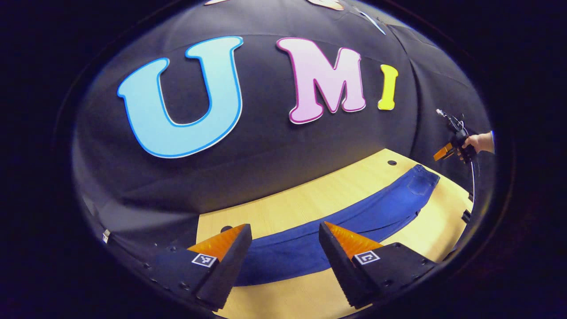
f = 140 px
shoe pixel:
No shoe visible.
